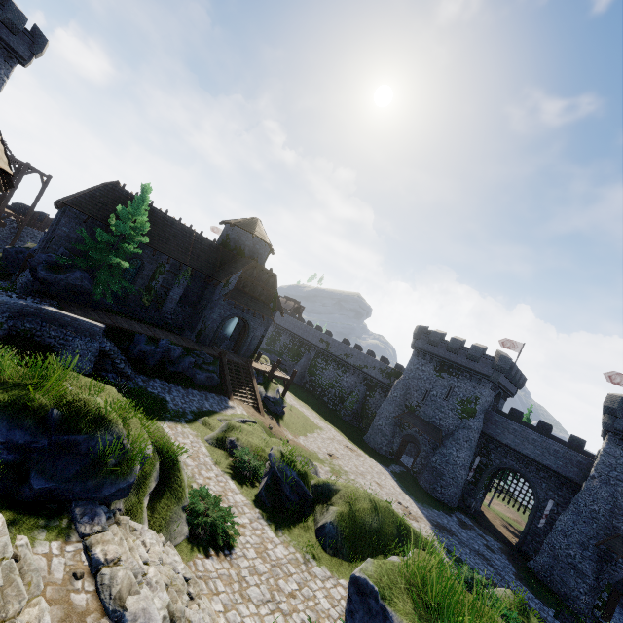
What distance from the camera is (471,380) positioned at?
3603 centimetres

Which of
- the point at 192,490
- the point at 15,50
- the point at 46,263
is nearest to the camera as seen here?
the point at 192,490

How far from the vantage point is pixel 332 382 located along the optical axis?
52.3 m

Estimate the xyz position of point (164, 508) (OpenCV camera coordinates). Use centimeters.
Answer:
(-407, 544, 859)

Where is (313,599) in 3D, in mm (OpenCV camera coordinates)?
(71, 8340, 9031)

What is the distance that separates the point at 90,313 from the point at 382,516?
69.5 ft

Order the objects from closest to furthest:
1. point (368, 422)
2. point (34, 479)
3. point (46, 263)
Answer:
point (34, 479), point (46, 263), point (368, 422)

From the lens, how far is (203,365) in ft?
80.0

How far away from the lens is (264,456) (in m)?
16.4

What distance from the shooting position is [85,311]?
68.5 feet

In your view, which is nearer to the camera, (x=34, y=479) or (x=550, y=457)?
(x=34, y=479)

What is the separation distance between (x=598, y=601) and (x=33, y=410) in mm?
39376

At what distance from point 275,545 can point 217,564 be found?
8.52 feet

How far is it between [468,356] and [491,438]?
370 inches

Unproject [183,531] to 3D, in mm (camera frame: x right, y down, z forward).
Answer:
(-3567, 6144, 8680)

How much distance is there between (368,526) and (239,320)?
24908 mm

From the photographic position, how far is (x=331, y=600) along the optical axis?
9.27m

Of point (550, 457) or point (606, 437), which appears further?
point (550, 457)

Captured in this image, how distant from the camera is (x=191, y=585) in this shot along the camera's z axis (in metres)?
7.11

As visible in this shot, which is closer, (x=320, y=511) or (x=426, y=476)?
(x=320, y=511)

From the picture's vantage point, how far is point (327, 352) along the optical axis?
5484 centimetres

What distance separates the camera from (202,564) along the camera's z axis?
8250 mm

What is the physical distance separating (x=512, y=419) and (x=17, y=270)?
2069 inches
